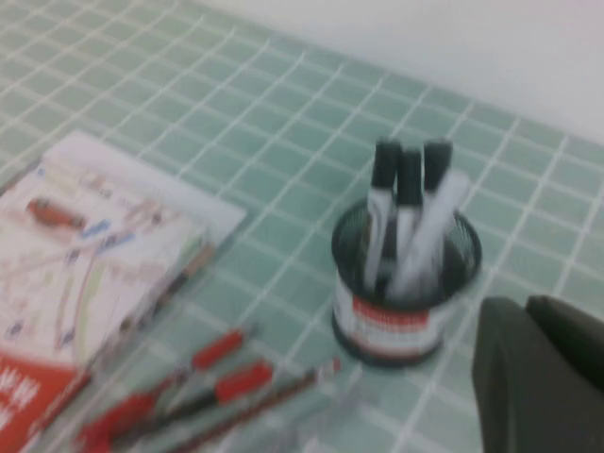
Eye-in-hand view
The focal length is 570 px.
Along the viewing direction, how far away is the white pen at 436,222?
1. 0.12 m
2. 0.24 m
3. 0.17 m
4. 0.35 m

4

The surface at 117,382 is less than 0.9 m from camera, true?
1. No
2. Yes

2

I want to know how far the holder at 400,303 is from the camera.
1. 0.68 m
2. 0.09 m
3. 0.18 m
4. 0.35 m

4

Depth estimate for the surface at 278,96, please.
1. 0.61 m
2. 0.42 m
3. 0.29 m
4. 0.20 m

1

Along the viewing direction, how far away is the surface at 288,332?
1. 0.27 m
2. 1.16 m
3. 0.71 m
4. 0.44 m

4

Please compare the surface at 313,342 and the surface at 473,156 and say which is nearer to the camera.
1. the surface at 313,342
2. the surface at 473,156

1

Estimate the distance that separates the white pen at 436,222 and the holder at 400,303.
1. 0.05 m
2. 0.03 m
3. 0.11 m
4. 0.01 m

1

